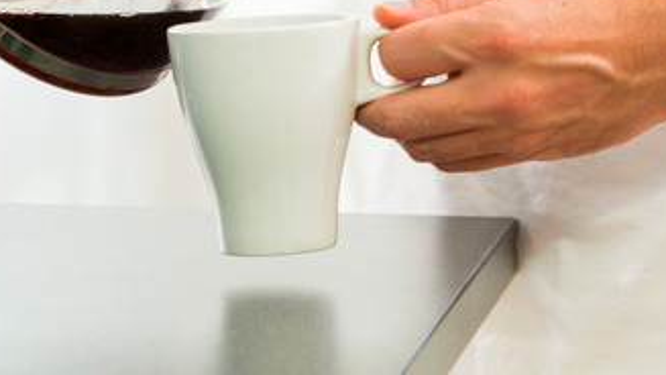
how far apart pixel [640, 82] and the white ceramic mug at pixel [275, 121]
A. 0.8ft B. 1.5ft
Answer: A. 0.8ft
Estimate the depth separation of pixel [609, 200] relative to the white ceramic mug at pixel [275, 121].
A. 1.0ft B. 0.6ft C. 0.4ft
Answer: A. 1.0ft
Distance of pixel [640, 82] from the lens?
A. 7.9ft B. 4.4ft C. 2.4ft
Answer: B. 4.4ft
